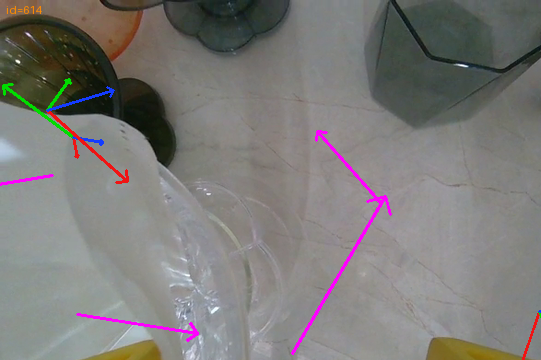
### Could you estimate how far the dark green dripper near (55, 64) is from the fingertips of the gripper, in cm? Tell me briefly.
Something like 23.8 cm.

